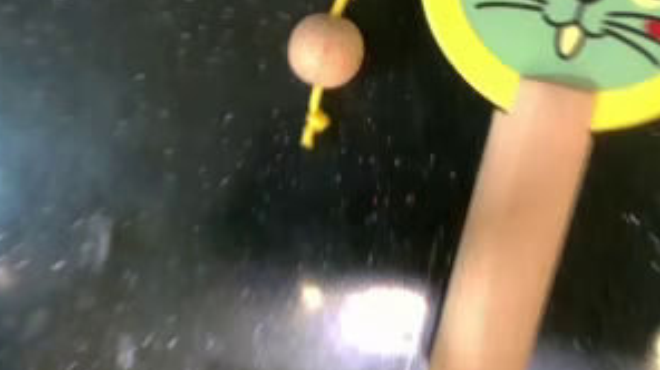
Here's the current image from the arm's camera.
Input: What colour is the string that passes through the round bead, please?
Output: The string is yellow.
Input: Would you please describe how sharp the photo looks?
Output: The photo looks rather soft and blurry, especially toward its lower part.
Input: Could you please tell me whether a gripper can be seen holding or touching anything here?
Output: No gripper fingers or jaws are visible in the photo, so nothing can be seen being held or touched by them.
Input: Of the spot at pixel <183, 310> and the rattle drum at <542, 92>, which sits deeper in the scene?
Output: spot at pixel <183, 310>
